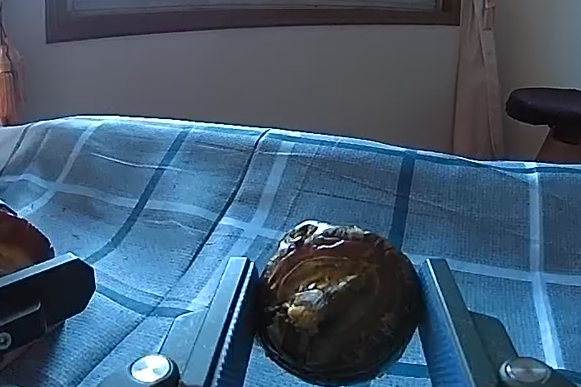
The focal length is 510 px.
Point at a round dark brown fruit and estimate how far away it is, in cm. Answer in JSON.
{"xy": [338, 293], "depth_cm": 10.1}
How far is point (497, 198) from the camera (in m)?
0.375
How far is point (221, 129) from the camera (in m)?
0.461
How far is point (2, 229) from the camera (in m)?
0.125
